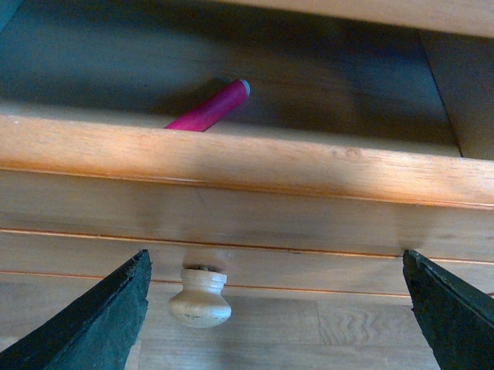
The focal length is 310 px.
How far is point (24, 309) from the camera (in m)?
0.410
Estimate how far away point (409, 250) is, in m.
0.094
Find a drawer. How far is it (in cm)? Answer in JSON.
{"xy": [247, 165], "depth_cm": 6.6}
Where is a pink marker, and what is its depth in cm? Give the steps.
Position in the image: (210, 107)
Endpoints: (204, 102), (217, 121)
Size in pixels = √((217 − 204)² + (121 − 102)²) = 23 px
Real size ≈ 1.4 cm
Distance = focal length × real size ÷ size in pixels = 310 × 1.4 ÷ 23 = 18.9 cm
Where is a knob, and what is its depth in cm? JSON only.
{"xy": [200, 297], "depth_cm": 10.8}
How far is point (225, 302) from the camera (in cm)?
11.1
